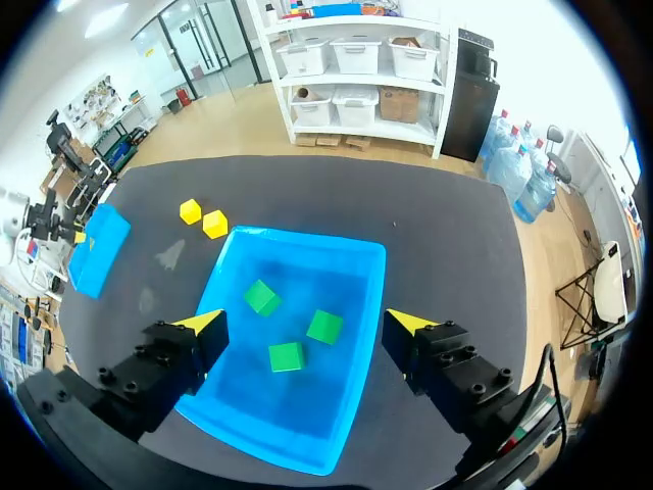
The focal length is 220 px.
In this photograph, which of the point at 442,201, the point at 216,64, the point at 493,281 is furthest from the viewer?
the point at 216,64

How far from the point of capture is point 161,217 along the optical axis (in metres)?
0.390

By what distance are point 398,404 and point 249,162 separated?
480 mm

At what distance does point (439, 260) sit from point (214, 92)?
4.139 metres

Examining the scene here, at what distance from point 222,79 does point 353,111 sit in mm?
2887

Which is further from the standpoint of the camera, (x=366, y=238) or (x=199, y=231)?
(x=199, y=231)

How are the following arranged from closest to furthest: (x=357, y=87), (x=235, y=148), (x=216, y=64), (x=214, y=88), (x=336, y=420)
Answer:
(x=336, y=420), (x=357, y=87), (x=235, y=148), (x=216, y=64), (x=214, y=88)

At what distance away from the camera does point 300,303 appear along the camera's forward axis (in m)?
0.254

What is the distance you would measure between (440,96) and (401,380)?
1592 mm

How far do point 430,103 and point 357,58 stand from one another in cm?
73.8

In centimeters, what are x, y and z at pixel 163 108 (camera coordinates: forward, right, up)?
(301.7, -308.6, 266.9)

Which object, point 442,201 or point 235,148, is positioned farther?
point 235,148

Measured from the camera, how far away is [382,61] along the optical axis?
1044 millimetres

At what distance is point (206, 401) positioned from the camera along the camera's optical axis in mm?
191

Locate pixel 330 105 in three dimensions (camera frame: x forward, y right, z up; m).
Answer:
(1.275, 0.110, 0.909)

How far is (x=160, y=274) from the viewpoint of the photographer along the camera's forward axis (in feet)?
1.032

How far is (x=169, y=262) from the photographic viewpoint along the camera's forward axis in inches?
12.75

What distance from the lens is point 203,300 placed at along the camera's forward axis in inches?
7.82

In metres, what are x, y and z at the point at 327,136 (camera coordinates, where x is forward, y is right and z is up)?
(1.511, 0.098, 0.776)

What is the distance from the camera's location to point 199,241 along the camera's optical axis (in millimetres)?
334

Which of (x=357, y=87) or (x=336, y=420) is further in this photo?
(x=357, y=87)

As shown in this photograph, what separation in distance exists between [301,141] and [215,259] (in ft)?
4.831

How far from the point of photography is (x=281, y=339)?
0.774 ft
